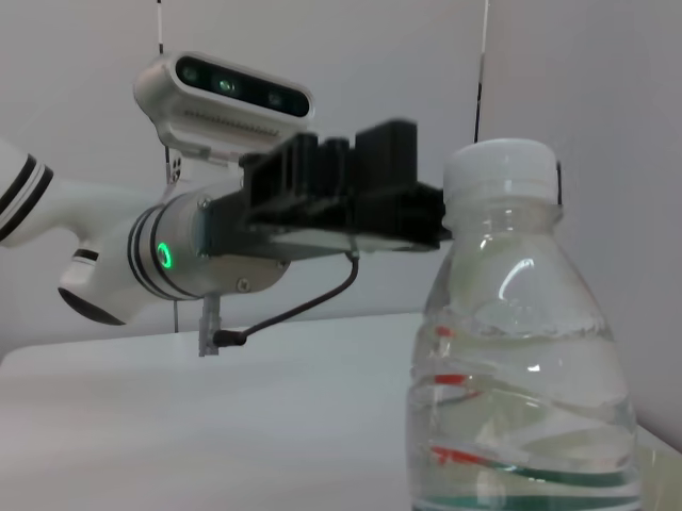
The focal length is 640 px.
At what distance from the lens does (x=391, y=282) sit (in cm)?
90.1

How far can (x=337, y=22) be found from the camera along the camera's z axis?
78.5 centimetres

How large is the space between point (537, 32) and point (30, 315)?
26.78 inches

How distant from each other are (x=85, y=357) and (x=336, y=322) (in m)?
0.317

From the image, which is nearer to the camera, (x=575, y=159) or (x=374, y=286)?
(x=575, y=159)

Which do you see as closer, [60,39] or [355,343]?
[60,39]

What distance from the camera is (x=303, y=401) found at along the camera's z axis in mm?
662

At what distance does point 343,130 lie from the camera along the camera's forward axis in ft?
2.699

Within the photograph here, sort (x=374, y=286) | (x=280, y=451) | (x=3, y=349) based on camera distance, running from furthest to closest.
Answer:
(x=374, y=286) → (x=3, y=349) → (x=280, y=451)

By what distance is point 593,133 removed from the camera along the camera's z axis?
670 mm

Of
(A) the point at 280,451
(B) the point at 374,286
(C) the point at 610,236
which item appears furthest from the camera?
(B) the point at 374,286

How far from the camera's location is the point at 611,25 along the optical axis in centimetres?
63.8

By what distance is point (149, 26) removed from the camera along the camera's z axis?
0.732 m

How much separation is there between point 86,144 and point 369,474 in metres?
0.490

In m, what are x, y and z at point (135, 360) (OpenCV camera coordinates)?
(-0.244, 0.119, 0.745)

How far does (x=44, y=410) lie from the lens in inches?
24.70

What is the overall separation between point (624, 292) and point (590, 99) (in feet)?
0.658

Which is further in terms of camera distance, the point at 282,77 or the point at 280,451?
the point at 282,77

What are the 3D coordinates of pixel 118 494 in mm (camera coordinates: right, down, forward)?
(-178, 184, 505)

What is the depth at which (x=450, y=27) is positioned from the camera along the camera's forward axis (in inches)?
32.42

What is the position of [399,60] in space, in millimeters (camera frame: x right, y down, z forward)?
(64, -249, 817)

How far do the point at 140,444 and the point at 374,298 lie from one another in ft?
1.338

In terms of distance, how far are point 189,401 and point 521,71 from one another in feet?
1.752
